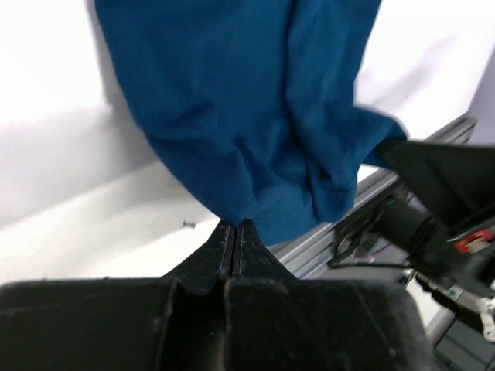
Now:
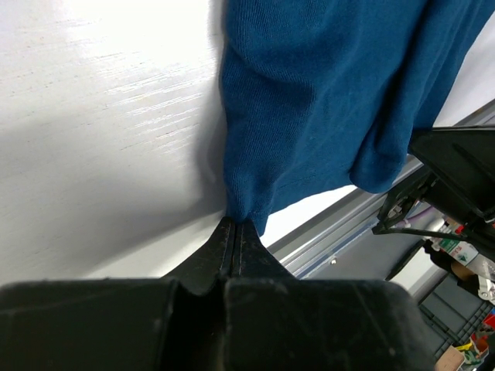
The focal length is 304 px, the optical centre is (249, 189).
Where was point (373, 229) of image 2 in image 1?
[328, 263]
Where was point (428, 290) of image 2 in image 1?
[440, 333]
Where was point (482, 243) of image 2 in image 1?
[424, 270]
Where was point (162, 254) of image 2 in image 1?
hidden
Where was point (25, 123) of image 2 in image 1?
out of view
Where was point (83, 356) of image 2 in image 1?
on the gripper
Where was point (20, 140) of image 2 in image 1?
out of view
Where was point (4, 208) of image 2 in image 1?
out of view
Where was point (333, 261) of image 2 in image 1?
hidden
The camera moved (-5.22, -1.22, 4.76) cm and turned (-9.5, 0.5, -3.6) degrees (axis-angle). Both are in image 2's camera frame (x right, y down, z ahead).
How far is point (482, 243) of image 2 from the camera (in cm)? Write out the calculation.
In image 1: (424, 270)
Lens distortion: small
Without the rotation = (424, 270) rotated by (9.5, -0.5, 3.6) degrees = (411, 228)
Disparity in x = 411 - 482 = -71 px
Pixels from centre = 411 - 249 = 162 px
Depth = (focal length * move right - pixels from centre * move ahead) / disparity = (304 * (-5.22) - 162 * 4.76) / (-71) = (-1586.88 - 771.12) / (-71) = -2358 / (-71) = 33.2 cm
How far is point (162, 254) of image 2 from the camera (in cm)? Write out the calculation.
In image 1: hidden, so can't triangulate
Depth ≈ 15.0 cm
